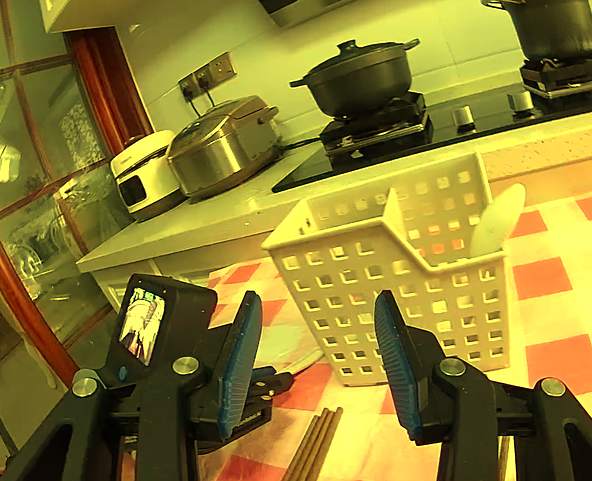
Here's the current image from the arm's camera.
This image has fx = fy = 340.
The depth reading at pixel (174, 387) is 7.5 cm.
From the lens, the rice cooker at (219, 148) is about 80.7 cm away.
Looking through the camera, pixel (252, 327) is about 11.1 cm away.
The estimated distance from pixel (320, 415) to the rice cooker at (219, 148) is 69.4 cm.
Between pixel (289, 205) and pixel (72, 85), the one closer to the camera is pixel (289, 205).
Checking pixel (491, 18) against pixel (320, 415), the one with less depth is pixel (320, 415).
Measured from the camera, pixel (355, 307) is 22.4 cm away.
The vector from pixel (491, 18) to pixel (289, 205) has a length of 79.3 cm.
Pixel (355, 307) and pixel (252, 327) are 12.6 cm apart.
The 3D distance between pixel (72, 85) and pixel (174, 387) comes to 154.4 cm.
